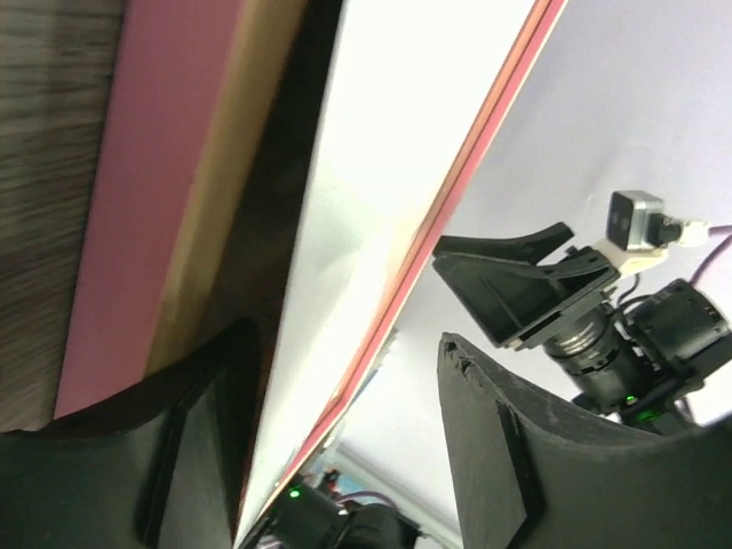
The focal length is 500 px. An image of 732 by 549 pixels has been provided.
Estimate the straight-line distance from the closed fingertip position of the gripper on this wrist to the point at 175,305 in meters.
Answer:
0.064

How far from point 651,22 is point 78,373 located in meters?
0.576

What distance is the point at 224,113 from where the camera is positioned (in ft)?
0.251

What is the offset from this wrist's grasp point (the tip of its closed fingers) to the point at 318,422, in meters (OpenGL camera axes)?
(-0.037, -0.111, -0.282)

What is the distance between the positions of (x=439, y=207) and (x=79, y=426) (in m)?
0.344

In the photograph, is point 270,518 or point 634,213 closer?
point 634,213

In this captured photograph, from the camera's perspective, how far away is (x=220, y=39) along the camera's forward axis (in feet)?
0.233

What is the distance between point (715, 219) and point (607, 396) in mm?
264

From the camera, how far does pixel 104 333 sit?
0.099 metres

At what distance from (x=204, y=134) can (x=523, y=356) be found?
67.4 cm

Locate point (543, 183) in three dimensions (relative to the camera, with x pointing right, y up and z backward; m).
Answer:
(0.210, 0.108, -0.585)

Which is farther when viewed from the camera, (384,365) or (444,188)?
(384,365)

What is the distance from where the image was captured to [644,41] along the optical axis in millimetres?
492

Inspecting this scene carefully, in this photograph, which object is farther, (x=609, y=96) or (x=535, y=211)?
(x=535, y=211)

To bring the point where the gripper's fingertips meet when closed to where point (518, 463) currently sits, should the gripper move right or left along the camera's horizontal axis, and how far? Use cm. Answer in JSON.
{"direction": "right", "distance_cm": 2.9}

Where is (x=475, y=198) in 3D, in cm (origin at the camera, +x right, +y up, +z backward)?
(13.8, 9.6, -62.6)

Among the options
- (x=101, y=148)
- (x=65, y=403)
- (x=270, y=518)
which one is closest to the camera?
(x=101, y=148)

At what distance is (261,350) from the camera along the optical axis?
144 millimetres

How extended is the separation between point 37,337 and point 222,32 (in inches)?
2.73

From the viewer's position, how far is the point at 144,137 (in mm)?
81

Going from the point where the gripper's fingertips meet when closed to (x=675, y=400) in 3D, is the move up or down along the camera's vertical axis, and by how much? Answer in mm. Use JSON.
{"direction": "down", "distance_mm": 83}

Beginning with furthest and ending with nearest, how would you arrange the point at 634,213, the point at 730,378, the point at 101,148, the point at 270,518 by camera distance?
1. the point at 730,378
2. the point at 270,518
3. the point at 634,213
4. the point at 101,148

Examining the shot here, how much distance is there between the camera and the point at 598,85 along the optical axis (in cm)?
52.2

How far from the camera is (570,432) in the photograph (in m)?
0.071

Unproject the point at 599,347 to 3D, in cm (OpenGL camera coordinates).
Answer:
(18.6, -5.8, -39.4)

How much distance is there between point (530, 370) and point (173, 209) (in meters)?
0.680

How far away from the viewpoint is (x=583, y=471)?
5.6cm
